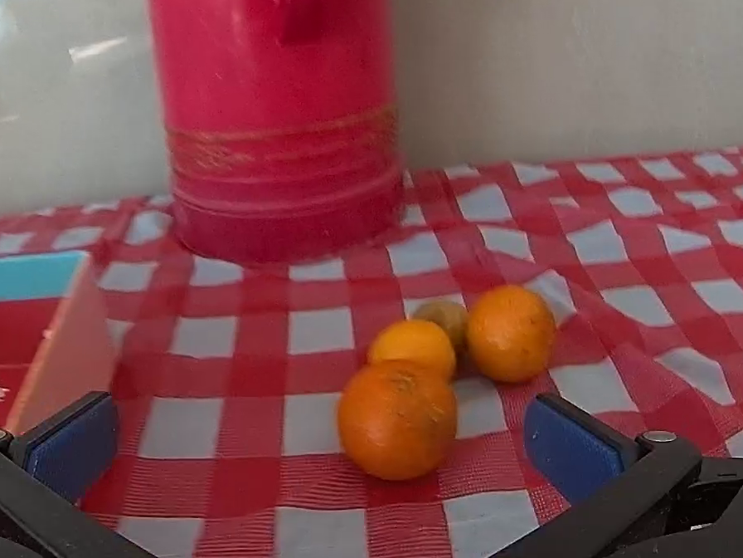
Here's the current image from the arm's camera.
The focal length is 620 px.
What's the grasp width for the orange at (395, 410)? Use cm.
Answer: 4.1 cm
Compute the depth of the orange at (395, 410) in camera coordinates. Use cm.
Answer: 19.5 cm
